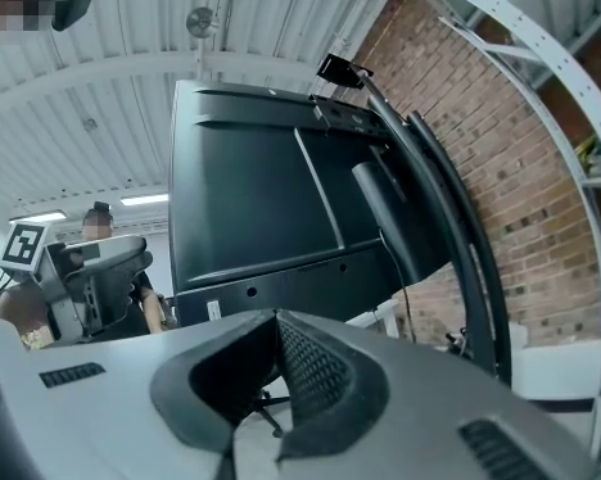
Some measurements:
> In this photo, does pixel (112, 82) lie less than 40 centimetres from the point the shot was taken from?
No
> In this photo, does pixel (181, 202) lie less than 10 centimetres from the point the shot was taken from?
No
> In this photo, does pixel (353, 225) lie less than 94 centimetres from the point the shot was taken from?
Yes
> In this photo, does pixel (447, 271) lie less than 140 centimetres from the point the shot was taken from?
Yes
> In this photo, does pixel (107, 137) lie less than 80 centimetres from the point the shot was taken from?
No
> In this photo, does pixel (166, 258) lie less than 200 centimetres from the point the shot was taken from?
No
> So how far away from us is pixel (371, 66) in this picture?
106.6 centimetres
